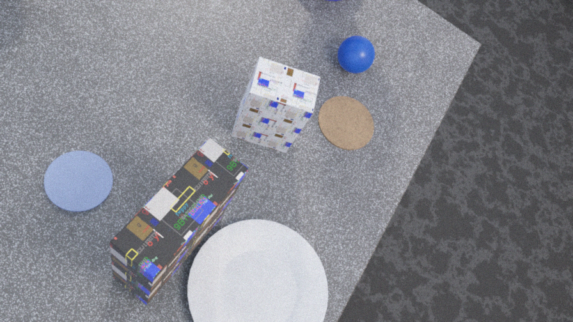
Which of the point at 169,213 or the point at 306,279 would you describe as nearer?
the point at 169,213

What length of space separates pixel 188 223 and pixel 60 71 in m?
0.406

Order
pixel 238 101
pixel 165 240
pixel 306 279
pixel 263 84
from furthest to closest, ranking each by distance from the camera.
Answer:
pixel 238 101
pixel 306 279
pixel 263 84
pixel 165 240

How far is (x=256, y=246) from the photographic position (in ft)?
2.694

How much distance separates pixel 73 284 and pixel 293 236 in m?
0.319

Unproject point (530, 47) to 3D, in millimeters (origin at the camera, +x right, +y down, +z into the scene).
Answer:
(939, -437, 2089)

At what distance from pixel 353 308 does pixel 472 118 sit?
0.812m

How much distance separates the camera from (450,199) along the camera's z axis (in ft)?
5.676

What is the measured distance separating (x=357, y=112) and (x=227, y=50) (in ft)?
0.830

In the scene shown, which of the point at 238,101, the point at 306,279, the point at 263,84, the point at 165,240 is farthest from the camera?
the point at 238,101

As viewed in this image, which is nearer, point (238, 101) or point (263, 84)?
point (263, 84)

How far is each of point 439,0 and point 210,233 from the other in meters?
1.584

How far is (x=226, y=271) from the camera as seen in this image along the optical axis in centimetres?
79.7

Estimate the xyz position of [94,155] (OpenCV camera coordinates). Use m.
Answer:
(-0.286, -0.008, 0.809)

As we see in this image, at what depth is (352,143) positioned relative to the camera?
93.9 centimetres

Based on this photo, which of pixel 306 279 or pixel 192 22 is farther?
pixel 192 22

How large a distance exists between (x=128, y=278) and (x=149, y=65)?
376 millimetres

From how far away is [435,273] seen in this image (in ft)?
5.307

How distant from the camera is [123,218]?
0.790 meters

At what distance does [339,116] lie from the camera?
3.124 feet

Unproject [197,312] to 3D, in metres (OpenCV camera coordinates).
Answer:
(-0.123, 0.210, 0.753)

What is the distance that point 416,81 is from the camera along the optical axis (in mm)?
1034

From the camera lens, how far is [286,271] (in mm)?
821
